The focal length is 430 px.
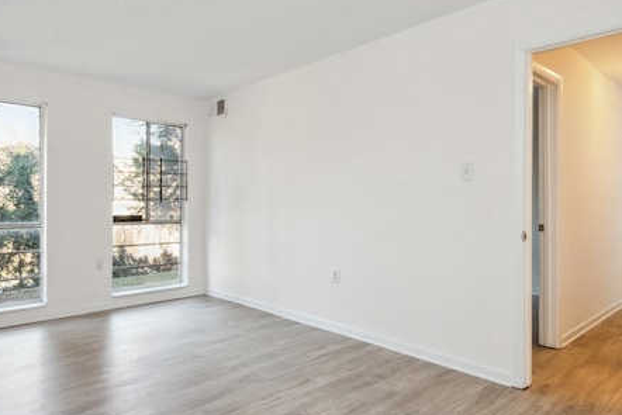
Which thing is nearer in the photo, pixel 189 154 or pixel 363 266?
pixel 363 266

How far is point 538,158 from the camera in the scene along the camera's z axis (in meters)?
3.87

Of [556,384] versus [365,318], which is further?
[365,318]

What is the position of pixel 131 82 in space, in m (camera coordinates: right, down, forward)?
(-2.03, -1.41, 4.67)

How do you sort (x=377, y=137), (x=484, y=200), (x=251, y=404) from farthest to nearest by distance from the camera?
(x=377, y=137)
(x=484, y=200)
(x=251, y=404)

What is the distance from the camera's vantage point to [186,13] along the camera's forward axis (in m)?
3.01

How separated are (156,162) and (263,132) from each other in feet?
4.77

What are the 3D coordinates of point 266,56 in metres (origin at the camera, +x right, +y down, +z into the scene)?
(-0.43, -1.41, 4.00)

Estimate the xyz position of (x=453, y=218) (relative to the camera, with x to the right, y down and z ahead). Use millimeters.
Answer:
(1009, 79, 3176)

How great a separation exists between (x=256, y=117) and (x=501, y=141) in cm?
273

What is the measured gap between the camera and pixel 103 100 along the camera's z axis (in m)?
4.59

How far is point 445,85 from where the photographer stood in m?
3.23

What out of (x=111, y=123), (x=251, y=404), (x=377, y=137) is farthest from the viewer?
(x=111, y=123)

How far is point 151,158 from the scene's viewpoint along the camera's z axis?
16.7 ft

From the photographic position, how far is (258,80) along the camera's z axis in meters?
4.76

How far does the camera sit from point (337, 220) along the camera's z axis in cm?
398

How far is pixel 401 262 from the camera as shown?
3488 mm

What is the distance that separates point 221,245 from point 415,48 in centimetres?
325

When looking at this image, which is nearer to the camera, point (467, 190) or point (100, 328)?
point (467, 190)

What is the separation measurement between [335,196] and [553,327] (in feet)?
6.81

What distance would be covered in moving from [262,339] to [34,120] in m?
3.20

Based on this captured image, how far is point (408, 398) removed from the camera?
2.66 m

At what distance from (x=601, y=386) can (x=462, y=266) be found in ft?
3.59
